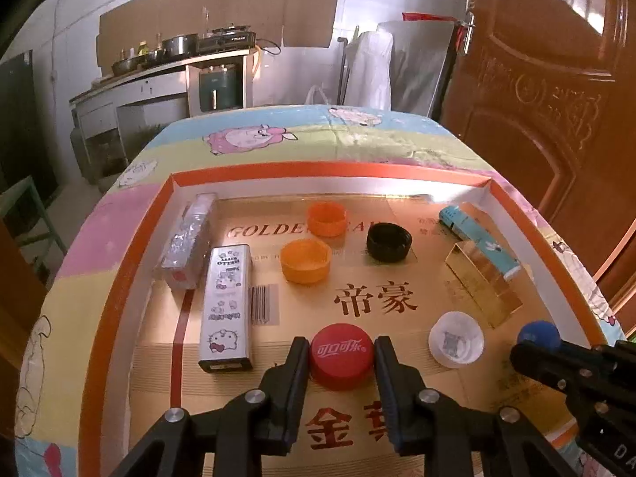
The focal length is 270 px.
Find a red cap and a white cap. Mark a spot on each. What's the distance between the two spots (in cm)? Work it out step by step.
Red cap: pixel (342, 353), depth: about 11.5 cm
White cap: pixel (455, 335), depth: about 13.7 cm
Gap in the image plane: about 6.2 cm
Depth gap = 13.7 - 11.5 = 2.2 cm
Distance = sqrt(gap in the image plane^2 + depth gap^2) = sqrt(6.2^2 + 2.2^2) = 6.6 cm
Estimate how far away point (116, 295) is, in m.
0.11
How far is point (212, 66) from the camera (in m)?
1.06
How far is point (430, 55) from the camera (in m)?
1.00
